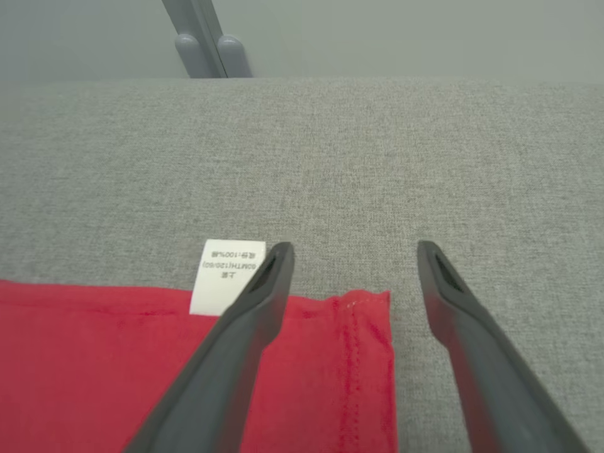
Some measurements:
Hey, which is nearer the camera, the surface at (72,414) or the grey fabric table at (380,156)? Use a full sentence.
Between the surface at (72,414) and the grey fabric table at (380,156), the lens is nearest to the surface at (72,414).
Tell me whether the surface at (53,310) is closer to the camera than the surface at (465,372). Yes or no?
no
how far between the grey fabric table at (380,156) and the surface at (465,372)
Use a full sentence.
The vector from the grey fabric table at (380,156) to the surface at (465,372) has a length of 13 cm.
